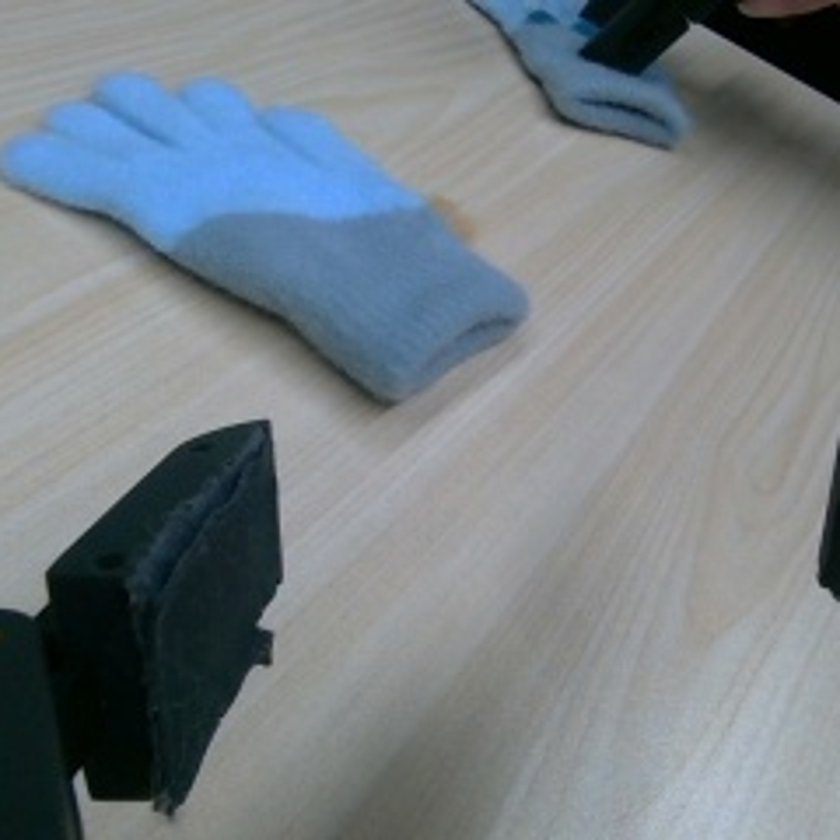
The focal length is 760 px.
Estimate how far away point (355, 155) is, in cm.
22.5
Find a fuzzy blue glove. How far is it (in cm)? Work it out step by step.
Position in the image: (236, 183)
Opposite edges: (83, 102), (494, 341)
Size in the image = sqrt((494 - 83)^2 + (341 - 102)^2) = 475 px
Physical size ≈ 13.2 cm
Distance = focal length * physical size / size in the image = 760 * 13.2 / 475 = 21.1 cm
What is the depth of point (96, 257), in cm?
18.2
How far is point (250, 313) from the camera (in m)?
0.185
